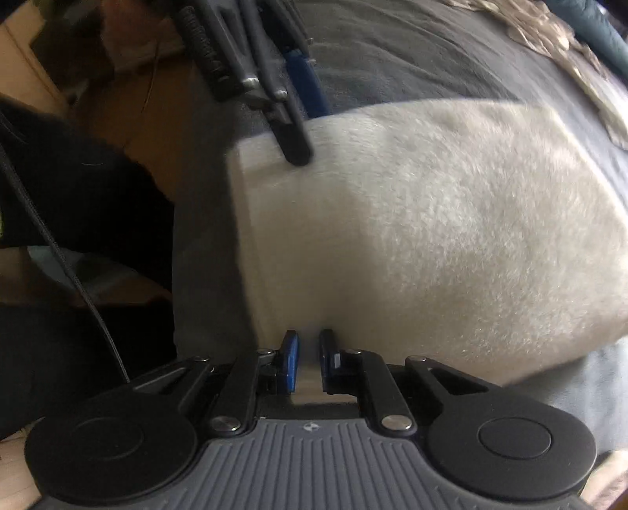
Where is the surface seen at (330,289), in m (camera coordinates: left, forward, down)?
(-0.008, 0.161, 0.012)

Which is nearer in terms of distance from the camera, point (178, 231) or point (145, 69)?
point (178, 231)

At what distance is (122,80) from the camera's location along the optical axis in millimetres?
1049

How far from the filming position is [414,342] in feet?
0.496

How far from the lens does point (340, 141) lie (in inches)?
7.14

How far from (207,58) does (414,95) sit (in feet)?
0.735

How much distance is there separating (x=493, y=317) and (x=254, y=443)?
0.154 metres

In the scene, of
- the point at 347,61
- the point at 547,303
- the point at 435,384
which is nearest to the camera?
the point at 435,384

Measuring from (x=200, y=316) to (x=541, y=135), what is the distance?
12.95 inches

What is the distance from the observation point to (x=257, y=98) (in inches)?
4.47

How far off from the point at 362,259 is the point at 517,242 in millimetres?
108

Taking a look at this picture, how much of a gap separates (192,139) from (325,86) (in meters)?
0.132

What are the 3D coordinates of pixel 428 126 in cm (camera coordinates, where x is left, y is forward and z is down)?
(-8.5, 18.8, -10.7)

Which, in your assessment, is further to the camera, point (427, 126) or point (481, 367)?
point (427, 126)

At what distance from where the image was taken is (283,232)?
6.63 inches

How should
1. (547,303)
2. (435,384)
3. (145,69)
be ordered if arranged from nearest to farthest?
(435,384), (547,303), (145,69)

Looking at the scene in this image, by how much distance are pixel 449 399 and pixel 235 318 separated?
0.153 m

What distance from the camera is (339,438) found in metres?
0.052

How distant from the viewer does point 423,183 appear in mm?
171

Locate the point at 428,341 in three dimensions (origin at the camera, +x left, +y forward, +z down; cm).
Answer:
(-6.3, 15.0, 4.1)

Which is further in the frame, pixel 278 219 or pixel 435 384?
pixel 278 219

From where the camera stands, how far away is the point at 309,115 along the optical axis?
19.4 cm

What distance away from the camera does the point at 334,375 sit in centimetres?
9.3
